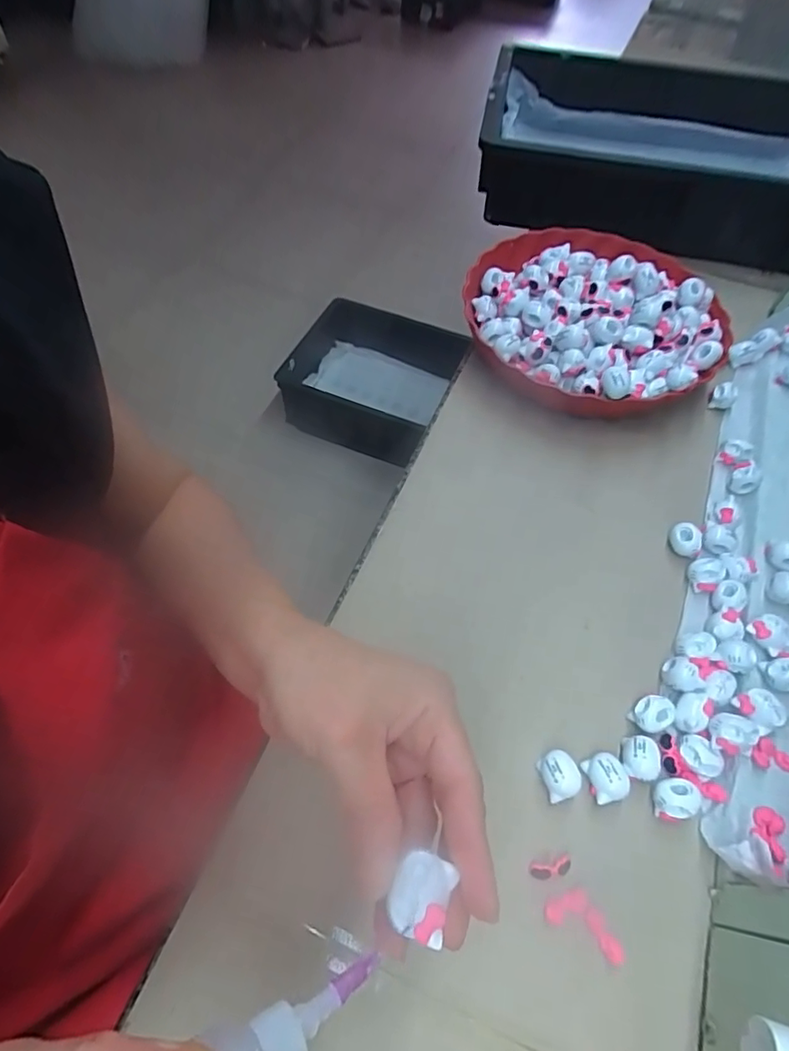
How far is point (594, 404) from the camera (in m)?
0.457
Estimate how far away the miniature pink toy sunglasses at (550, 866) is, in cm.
29.1
